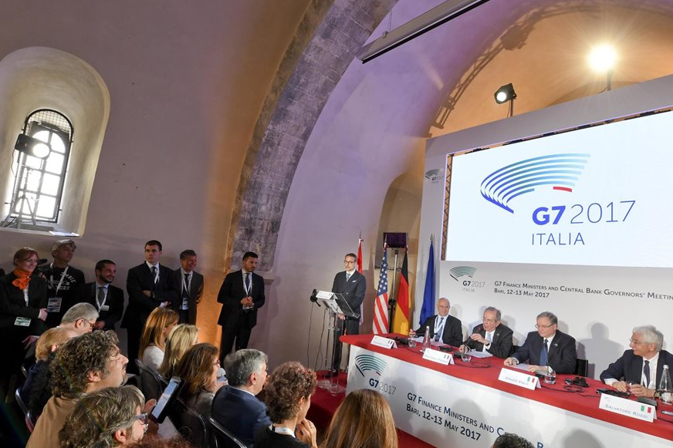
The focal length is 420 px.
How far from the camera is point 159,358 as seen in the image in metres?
3.02

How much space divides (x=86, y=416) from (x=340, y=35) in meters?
5.13

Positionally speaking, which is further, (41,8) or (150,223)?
(150,223)

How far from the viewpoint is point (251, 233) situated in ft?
19.5

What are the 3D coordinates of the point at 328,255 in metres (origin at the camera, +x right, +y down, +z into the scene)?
(-0.11, 0.52, 6.79)

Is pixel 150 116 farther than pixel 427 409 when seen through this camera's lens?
Yes

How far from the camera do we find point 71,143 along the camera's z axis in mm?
5516

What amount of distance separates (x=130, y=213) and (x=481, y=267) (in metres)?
4.49

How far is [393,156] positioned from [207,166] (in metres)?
3.08

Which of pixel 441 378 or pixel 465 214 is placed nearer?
pixel 441 378

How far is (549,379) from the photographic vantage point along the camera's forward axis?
8.54 feet

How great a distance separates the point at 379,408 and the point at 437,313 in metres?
4.83

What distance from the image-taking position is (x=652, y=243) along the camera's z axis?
13.3 ft

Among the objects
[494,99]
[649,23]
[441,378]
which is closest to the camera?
[441,378]

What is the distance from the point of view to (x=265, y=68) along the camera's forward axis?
226 inches

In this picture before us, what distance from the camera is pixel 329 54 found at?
5.55m

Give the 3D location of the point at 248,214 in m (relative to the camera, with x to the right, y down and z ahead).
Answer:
(-1.19, -0.12, 5.89)

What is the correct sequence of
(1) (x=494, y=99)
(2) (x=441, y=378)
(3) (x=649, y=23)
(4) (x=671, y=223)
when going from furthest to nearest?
(1) (x=494, y=99) → (3) (x=649, y=23) → (4) (x=671, y=223) → (2) (x=441, y=378)

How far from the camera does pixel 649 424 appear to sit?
6.14 ft

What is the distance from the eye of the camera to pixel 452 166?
6156 mm

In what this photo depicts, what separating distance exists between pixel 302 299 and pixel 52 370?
15.7ft

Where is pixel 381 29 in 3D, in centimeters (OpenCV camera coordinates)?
(64, -266, 576)

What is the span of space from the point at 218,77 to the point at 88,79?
4.68 ft
